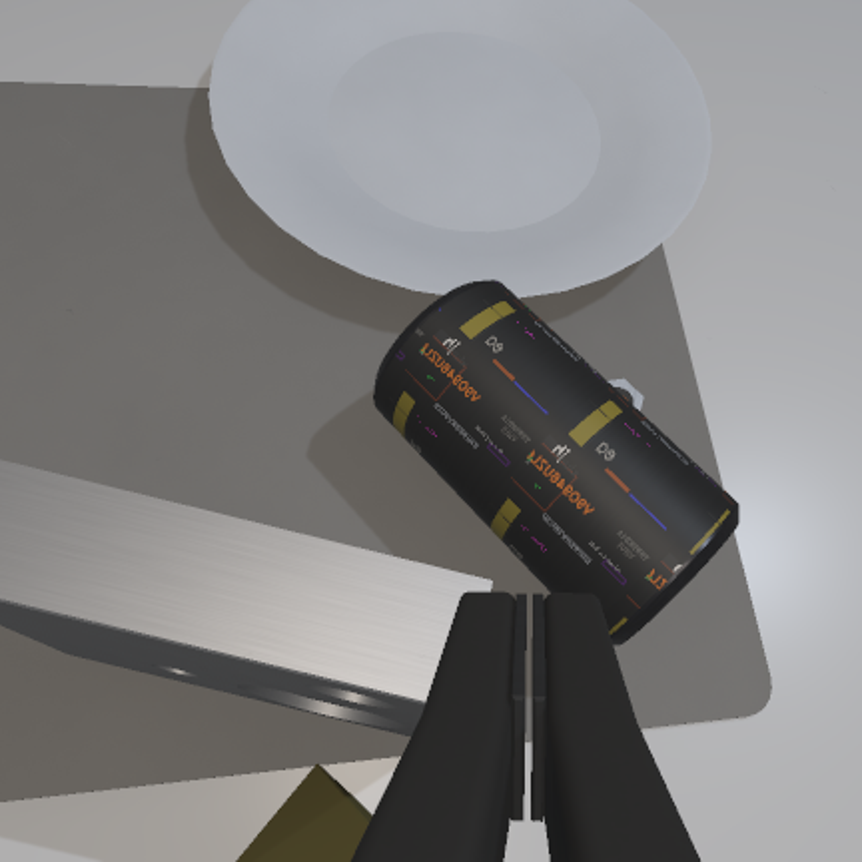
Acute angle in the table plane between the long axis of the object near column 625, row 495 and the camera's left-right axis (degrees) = 48 degrees
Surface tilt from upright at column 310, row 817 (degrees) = 21 degrees
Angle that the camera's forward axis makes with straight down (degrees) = 24 degrees
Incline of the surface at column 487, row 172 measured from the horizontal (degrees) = 0 degrees
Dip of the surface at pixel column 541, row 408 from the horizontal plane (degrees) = 8 degrees
